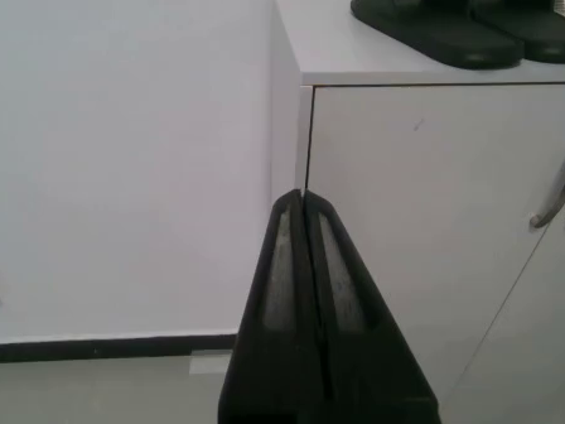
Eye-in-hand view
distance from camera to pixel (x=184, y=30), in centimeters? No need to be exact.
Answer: Its depth is about 51 centimeters.
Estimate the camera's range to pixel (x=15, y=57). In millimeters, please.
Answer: It's roughly 505 millimeters from the lens.
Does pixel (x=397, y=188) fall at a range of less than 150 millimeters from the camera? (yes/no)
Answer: no
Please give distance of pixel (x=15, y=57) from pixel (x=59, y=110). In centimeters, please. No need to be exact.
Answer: Around 8 centimeters, point to point.
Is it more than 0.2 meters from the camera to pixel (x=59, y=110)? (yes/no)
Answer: yes
